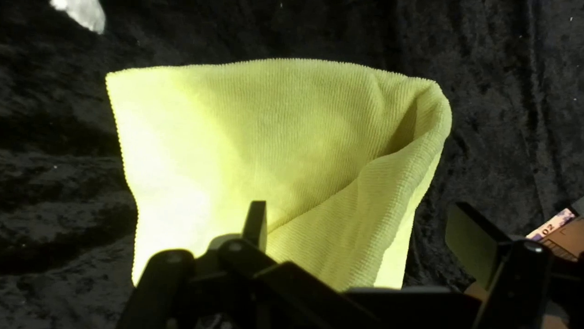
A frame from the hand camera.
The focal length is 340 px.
[request] Tell me whether the spot at (32, 54) is closer to the camera than the spot at (73, 238). Write 1 for yes and 0 for no.
[reply] 1
[request] As seen in the photo, which lies farther from the camera: the spot at (274, 65) or the spot at (386, 233)?
[reply] spot at (274, 65)
[request] Estimate depth: the spot at (86, 166). (Unit: cm) Leave out the unit.
[reply] 22.3
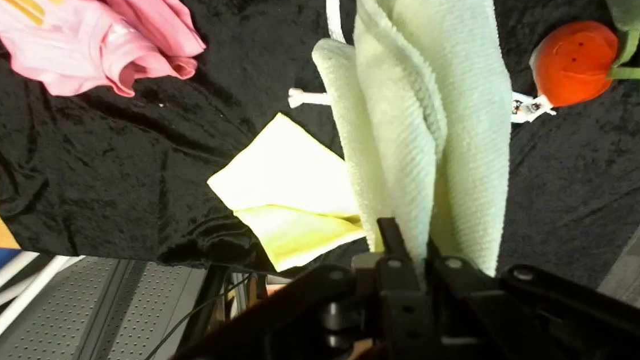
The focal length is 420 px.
[request] Tell me whether the spot at (107, 316) is closer to the camera than the spot at (22, 50). Write 1 for yes and 0 for no.
[reply] 0
[request] As seen in the photo, which lies farther from the camera: the spot at (11, 20) or the spot at (483, 89)?
[reply] spot at (11, 20)
[request] Estimate depth: the spot at (437, 216). (Unit: cm) Leave out the unit.
[reply] 16.0
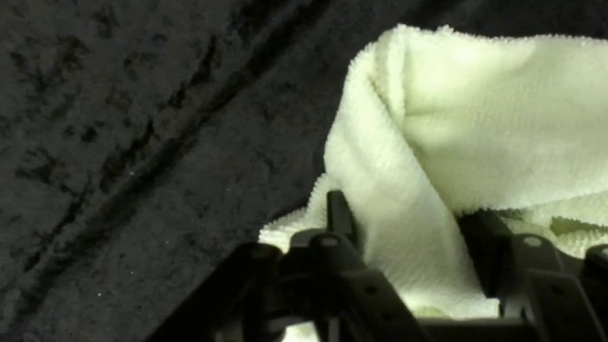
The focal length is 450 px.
[request] Tell me whether the spot at (135, 300) is closer to the camera than the spot at (572, 77). Write 1 for yes and 0 for no.
[reply] 0
[request] As seen in the photo, which lies farther from the camera: the spot at (452, 44) or the spot at (131, 333)?
[reply] spot at (131, 333)
[request] Estimate depth: the spot at (20, 196). (Unit: cm) Leave out the unit.
[reply] 20.6
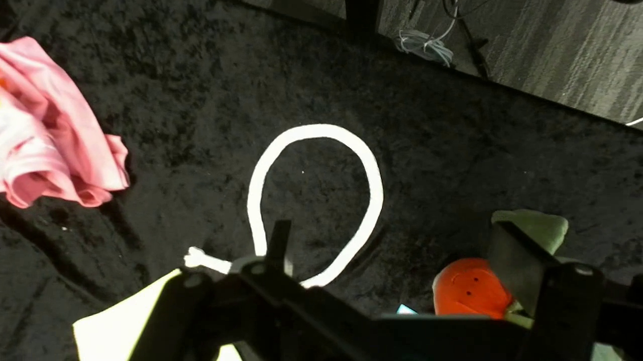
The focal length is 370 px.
[request] Tell me whether the spot at (437, 16) is closer to the camera than the spot at (244, 240). Write 1 for yes and 0 for no.
[reply] 0
[request] As seen in the photo, which lies farther from the camera: the spot at (587, 343) or the spot at (202, 82)?
[reply] spot at (202, 82)
[request] Estimate depth: the spot at (238, 274). (Unit: cm) Leave out the unit.
[reply] 11.4
